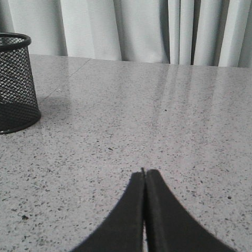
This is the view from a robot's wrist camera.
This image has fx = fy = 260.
Which way is the bucket near (2, 84), left or right of the gripper jaws?
left
After a 120mm push forward along its pointing axis, is the end effector still shy of the bucket near (2, 84)? Reply YES or NO.
YES
